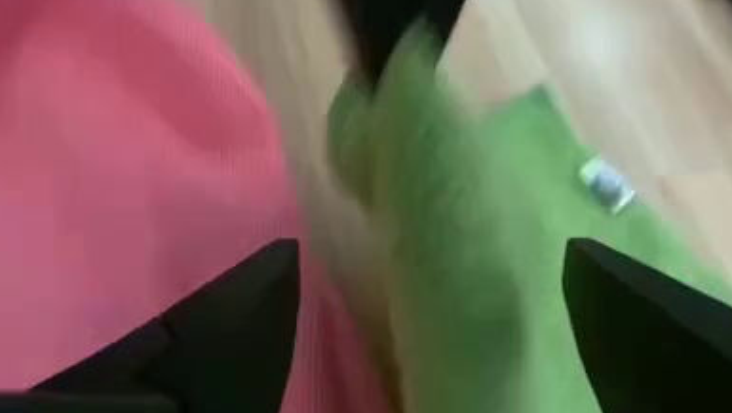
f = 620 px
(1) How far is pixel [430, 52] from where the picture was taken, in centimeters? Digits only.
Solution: 11
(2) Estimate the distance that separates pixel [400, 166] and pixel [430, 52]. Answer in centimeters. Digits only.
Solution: 2
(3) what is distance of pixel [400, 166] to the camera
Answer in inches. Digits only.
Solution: 5
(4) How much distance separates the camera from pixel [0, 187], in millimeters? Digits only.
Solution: 155
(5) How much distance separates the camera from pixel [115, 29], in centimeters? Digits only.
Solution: 17
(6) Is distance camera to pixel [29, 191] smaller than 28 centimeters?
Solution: yes
